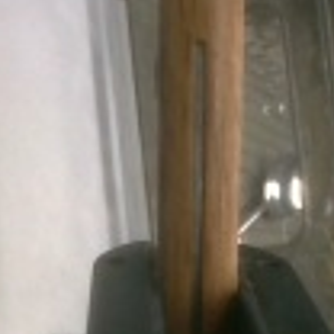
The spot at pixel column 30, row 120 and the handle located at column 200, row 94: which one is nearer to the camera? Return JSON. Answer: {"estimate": "handle located at column 200, row 94"}
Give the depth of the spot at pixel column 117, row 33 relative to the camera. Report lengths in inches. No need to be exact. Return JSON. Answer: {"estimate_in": 11}
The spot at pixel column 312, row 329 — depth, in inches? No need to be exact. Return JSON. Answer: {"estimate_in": 3}
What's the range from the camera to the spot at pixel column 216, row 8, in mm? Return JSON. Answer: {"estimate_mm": 84}
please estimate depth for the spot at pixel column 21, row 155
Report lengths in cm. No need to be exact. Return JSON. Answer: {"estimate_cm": 20}
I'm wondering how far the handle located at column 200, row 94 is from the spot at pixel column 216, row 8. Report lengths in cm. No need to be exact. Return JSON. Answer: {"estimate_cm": 1}
